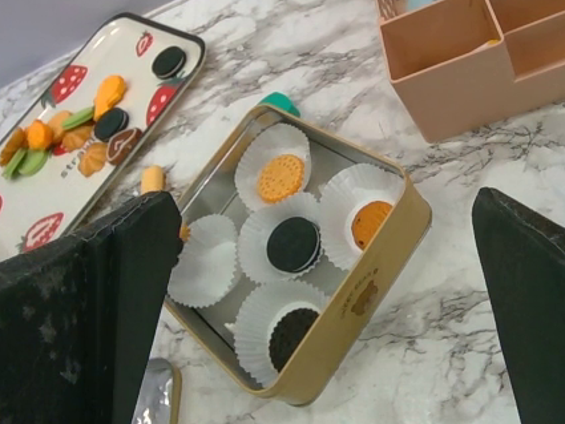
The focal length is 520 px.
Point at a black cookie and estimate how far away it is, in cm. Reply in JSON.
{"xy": [293, 245], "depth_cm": 42.5}
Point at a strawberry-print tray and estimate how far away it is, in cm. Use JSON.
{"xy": [9, 217], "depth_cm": 63.9}
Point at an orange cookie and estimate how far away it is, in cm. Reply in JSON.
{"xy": [281, 177], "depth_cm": 46.5}
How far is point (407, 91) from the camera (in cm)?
38.4
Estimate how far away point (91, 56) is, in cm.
76.2
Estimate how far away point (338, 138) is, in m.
0.409
